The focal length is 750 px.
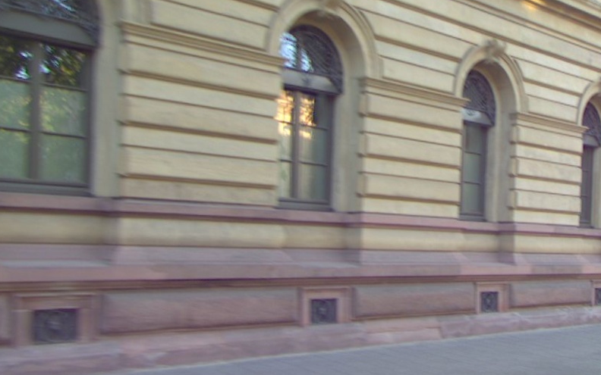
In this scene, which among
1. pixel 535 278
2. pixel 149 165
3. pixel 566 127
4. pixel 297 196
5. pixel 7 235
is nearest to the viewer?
pixel 7 235

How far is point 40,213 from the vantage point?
8.10 meters

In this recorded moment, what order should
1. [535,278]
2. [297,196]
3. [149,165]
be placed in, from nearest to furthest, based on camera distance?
1. [149,165]
2. [297,196]
3. [535,278]

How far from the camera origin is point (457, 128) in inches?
456

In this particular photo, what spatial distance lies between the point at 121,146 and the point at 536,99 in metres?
7.53

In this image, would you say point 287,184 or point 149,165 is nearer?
point 149,165

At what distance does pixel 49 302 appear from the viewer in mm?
7738

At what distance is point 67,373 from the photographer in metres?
7.61

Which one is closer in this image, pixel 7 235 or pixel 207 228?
pixel 7 235

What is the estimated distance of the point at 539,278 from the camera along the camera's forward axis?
1262 centimetres

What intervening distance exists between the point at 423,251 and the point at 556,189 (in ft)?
12.0

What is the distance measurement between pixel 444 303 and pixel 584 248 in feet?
15.7

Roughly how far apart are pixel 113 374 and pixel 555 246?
8.42 metres

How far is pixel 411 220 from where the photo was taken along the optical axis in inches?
425

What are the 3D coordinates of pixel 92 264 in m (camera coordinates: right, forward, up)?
(-2.08, 7.87, -0.76)

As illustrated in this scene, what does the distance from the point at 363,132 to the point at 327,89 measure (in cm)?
77

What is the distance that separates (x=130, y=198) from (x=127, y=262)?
2.21ft

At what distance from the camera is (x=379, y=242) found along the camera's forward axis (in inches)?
412

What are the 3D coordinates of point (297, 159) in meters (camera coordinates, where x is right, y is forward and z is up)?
(-0.02, 10.43, 0.36)

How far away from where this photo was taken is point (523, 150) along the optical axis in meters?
12.6

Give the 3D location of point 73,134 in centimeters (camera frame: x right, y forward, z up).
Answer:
(-247, 872, 55)

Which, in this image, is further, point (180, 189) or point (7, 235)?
point (180, 189)

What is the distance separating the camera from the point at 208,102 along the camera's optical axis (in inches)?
355
